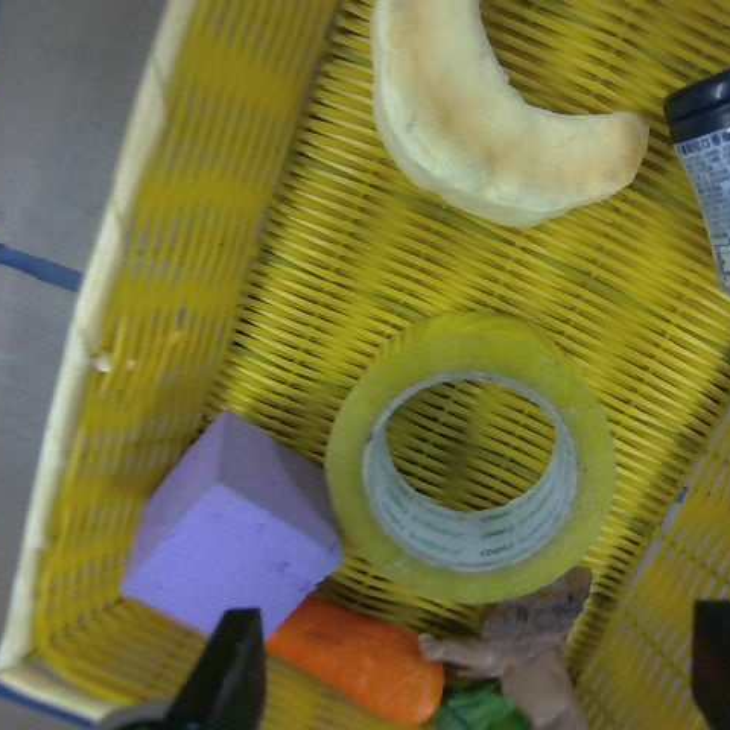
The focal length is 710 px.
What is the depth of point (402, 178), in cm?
29.7
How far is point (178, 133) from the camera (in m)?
0.249
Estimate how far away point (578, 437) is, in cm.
27.0
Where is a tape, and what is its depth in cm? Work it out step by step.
Position in the image: (498, 554)
Edges: (362, 376), (587, 547)
Apparent size = sqrt((587 - 362)^2 + (547 - 376)^2) = 283 px
True size: about 11.3 cm
Depth = focal length * true size / apparent size = 710 * 11.3 / 283 = 28.3 cm
